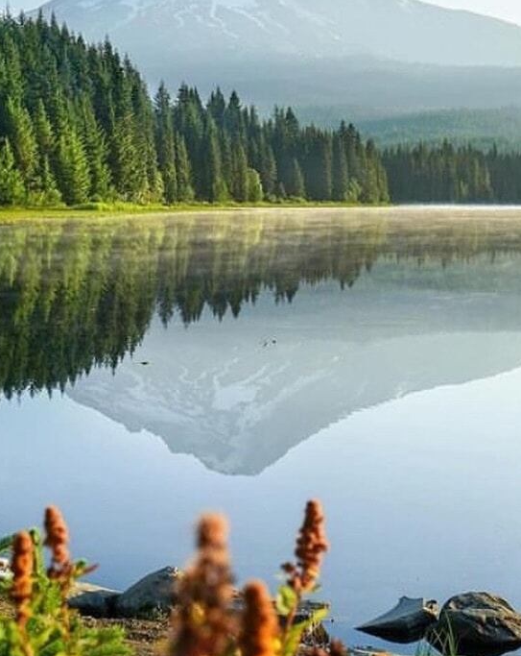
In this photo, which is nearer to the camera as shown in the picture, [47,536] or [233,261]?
[47,536]

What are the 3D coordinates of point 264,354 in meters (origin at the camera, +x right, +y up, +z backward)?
(0.12, -0.77, -27.81)

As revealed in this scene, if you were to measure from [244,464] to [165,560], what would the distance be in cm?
432

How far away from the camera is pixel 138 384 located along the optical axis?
2467 centimetres

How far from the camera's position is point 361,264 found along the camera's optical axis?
54.3 m

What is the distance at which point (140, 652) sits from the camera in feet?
32.6

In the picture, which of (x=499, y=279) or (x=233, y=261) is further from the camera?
(x=233, y=261)

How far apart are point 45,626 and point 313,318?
2888cm

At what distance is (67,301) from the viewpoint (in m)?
37.8

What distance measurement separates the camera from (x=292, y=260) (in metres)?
57.5

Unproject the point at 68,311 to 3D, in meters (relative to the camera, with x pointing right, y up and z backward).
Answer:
(-6.79, 0.54, -35.41)

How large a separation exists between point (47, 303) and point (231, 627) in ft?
118

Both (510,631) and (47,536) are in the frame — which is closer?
(47,536)

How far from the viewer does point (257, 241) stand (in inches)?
2998

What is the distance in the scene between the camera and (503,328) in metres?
31.2

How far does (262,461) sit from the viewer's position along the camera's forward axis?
687 inches

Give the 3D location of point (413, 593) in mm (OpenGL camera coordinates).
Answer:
(1858, -3228, -11563)

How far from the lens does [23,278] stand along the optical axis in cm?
4458

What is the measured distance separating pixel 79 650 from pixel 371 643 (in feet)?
20.3

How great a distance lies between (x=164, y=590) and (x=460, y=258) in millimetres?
48294

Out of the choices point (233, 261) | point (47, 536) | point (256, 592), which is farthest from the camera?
point (233, 261)

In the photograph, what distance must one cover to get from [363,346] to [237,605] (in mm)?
17233

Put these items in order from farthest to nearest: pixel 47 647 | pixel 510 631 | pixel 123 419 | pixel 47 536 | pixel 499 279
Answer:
pixel 499 279
pixel 123 419
pixel 510 631
pixel 47 647
pixel 47 536
